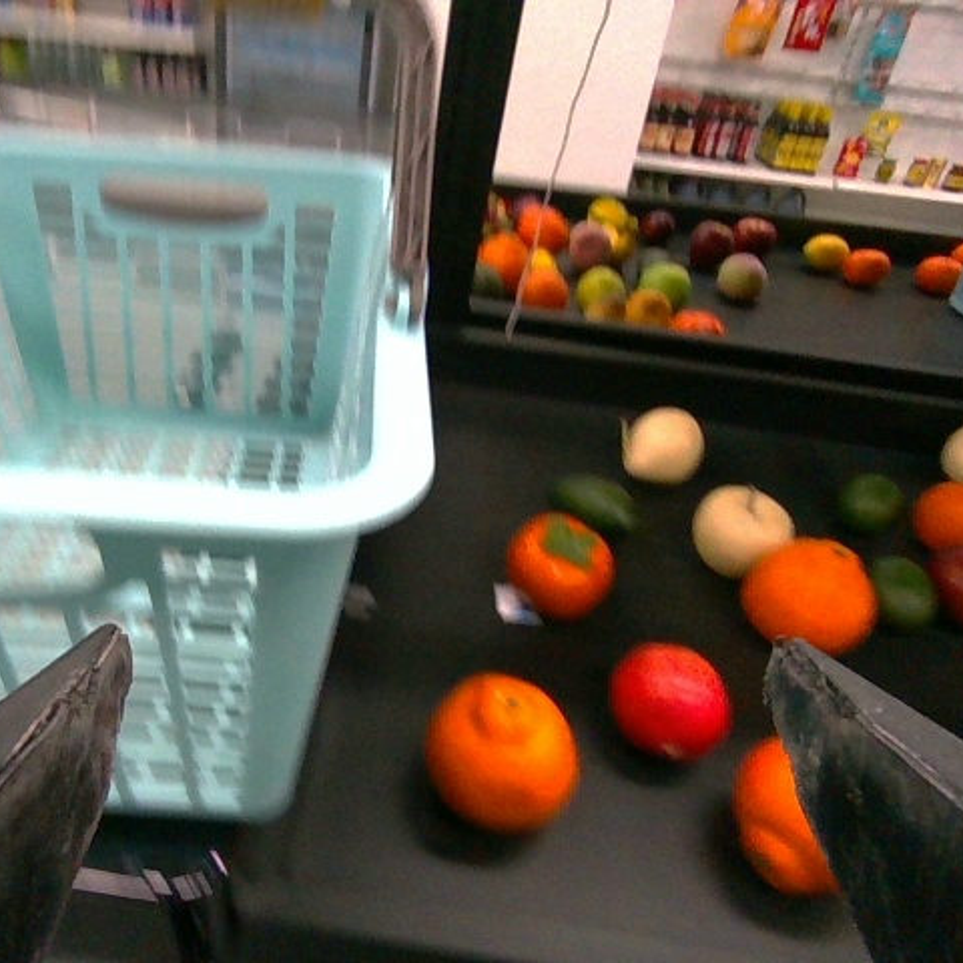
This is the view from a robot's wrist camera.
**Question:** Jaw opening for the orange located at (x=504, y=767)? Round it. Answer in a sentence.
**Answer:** A gripper closing on the orange located at (x=504, y=767) needs an opening of about 0.10 m.

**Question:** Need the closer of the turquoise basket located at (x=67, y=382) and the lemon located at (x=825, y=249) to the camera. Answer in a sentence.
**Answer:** Of the turquoise basket located at (x=67, y=382) and the lemon located at (x=825, y=249), the lower depth value goes to the turquoise basket.

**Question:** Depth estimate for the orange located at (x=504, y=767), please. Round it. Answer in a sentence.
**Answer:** From where the picture was taken, the orange located at (x=504, y=767) is about 0.47 m away.

